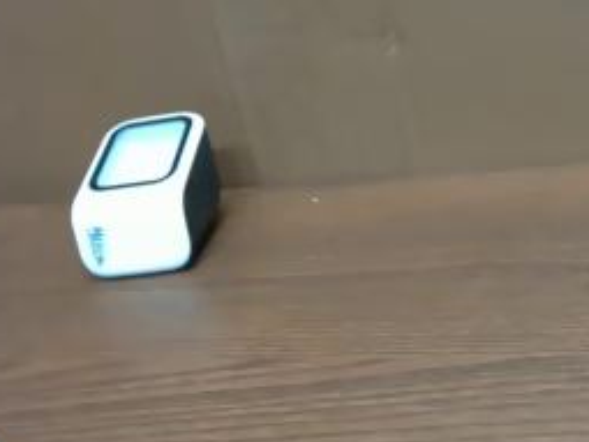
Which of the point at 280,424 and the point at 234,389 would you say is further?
the point at 234,389

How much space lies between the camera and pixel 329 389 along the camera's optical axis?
1.350 ft

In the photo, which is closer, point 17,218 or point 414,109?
point 414,109

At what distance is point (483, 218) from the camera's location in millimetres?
545

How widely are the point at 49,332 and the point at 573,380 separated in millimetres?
362

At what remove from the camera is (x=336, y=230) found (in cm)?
58.9

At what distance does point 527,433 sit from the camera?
13.49 inches

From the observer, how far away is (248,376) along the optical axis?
17.52 inches

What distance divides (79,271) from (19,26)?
0.254m

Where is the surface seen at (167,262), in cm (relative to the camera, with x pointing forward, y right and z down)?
(58.3, -9.2, 3.1)

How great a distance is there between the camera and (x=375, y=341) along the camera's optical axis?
17.44 inches

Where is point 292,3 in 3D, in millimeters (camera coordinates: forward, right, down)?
(620, 0, -178)

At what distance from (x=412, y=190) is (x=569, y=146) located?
0.135 metres

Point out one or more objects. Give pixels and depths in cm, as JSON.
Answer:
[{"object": "scanner", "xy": [144, 197], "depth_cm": 57.5}]

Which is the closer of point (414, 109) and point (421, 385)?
point (421, 385)

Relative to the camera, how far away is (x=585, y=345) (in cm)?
38.8

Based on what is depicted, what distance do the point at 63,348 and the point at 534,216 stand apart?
0.338 metres

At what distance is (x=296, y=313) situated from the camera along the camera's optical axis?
0.492 m
